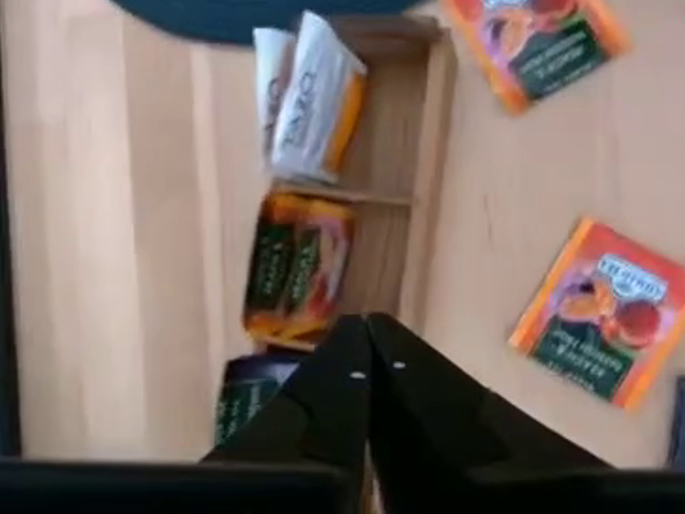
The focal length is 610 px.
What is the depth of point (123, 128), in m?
0.388
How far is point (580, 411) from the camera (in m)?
0.305
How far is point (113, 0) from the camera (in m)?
0.389
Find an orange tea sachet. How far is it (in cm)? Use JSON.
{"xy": [605, 322], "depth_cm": 29.9}
